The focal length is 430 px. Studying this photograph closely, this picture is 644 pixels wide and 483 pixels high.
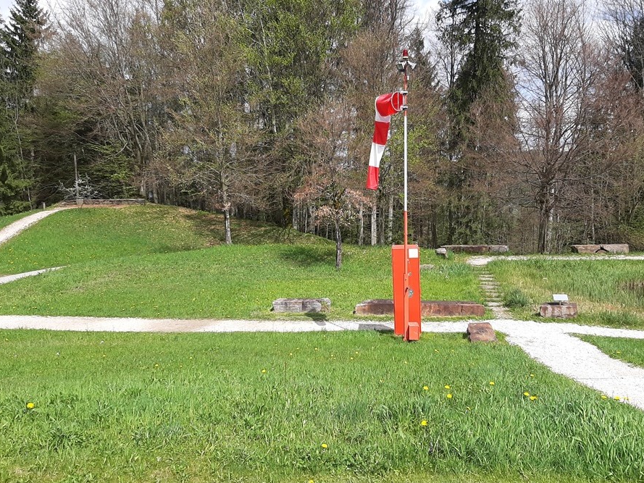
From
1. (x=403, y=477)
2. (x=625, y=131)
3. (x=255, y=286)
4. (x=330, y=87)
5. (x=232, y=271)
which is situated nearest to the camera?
(x=403, y=477)

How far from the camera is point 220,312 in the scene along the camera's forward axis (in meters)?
11.6

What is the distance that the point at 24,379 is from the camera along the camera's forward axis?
5946 millimetres

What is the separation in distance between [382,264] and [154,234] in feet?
55.5

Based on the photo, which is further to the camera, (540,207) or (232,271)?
(540,207)

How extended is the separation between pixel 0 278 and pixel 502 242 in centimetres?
3316

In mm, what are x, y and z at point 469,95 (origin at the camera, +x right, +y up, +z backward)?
(9897, 9745, -28560)

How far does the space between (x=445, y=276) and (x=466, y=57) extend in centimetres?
2010

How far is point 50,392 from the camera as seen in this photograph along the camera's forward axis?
4592 millimetres

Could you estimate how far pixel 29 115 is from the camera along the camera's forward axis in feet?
129

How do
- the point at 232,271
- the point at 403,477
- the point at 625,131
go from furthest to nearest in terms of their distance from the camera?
the point at 625,131 → the point at 232,271 → the point at 403,477

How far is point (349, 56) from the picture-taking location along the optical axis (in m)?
22.9

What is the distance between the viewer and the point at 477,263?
1793 cm

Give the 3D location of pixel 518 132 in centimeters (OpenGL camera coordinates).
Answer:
(992, 549, -2151)

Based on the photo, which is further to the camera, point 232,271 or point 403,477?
point 232,271

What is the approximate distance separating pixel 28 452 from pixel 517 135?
23062 mm

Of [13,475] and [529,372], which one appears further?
[529,372]

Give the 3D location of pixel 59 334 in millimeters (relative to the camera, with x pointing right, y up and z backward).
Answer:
(-5818, -2068, -9615)

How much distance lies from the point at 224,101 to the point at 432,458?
25.7m

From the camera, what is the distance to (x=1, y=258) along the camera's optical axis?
2213 centimetres

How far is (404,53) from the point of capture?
7884mm

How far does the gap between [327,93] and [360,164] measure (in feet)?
35.7

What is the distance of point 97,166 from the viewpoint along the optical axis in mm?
36030
